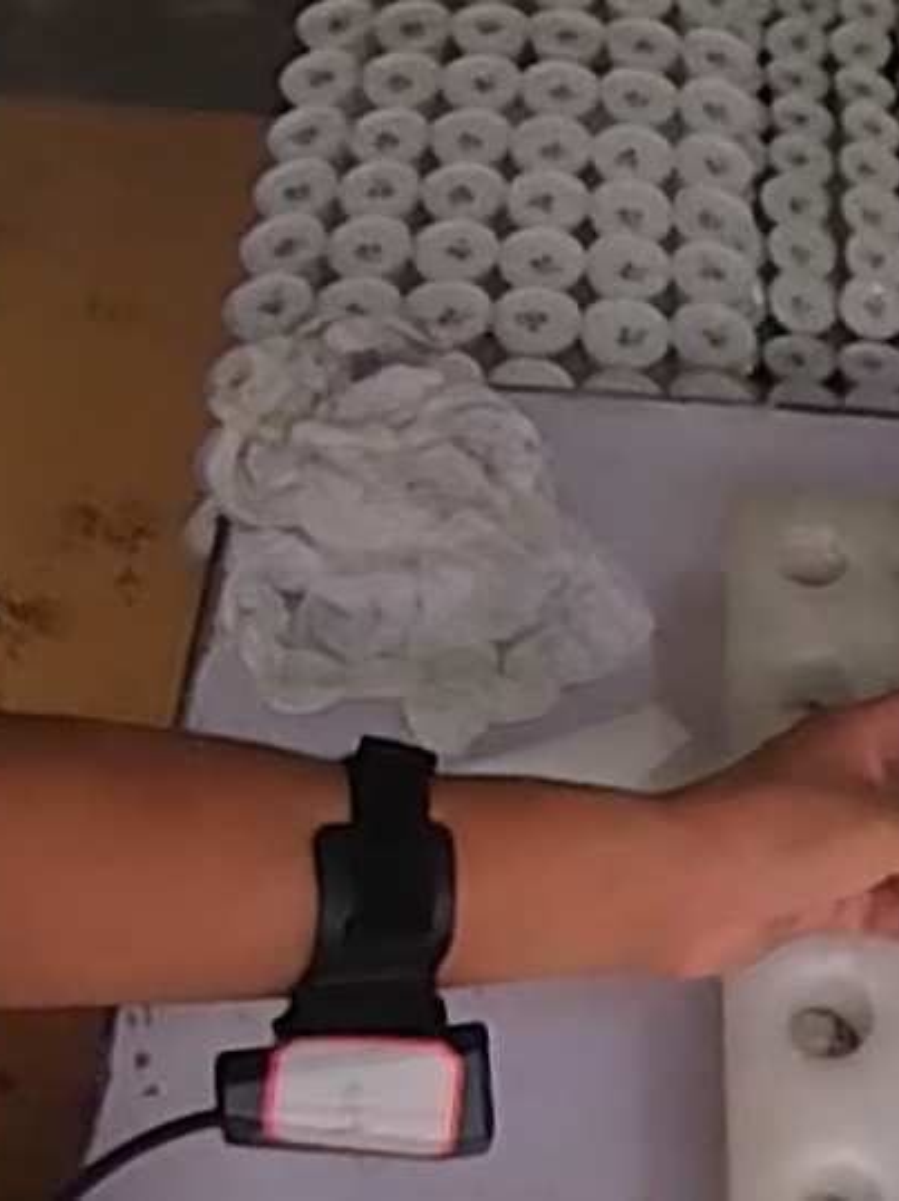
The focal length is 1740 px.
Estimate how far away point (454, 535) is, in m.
0.739
